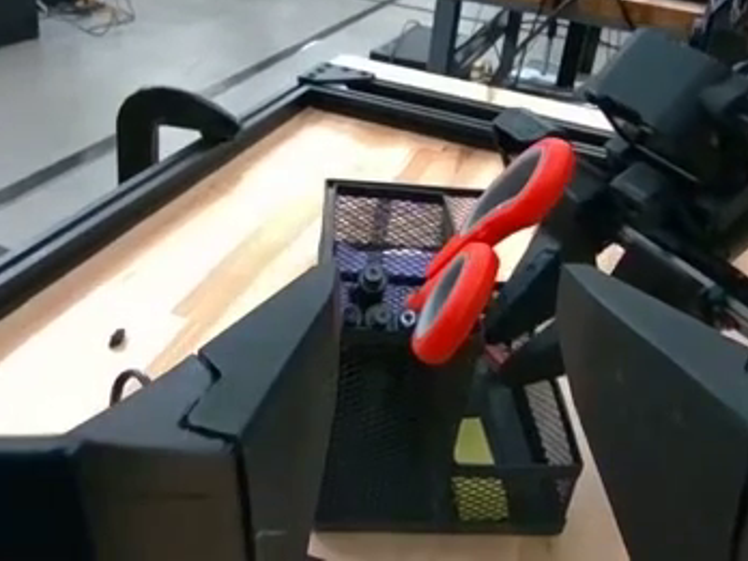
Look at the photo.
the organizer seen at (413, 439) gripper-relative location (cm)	left: 0.4, down: 12.0 and forward: 11.0
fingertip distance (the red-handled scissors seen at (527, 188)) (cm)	10.1
